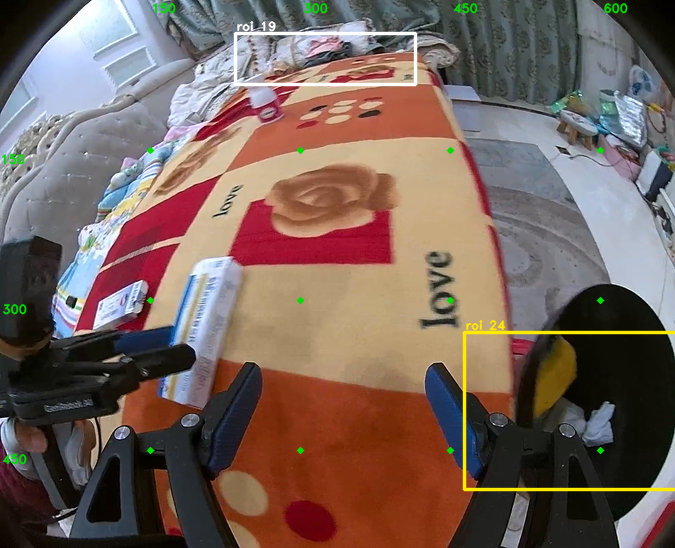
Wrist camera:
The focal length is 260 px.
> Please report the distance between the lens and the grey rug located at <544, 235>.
Roughly 658 mm.
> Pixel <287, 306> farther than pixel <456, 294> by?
Roughly 29 mm.
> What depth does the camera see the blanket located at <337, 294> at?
Roughly 178 mm.
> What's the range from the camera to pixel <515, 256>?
Roughly 659 mm.
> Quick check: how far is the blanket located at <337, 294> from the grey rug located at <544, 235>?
Roughly 868 mm.
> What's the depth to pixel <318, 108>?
Roughly 371 mm.
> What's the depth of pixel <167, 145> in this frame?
Roughly 803 mm.
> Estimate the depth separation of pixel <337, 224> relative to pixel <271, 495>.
Roughly 89 mm.
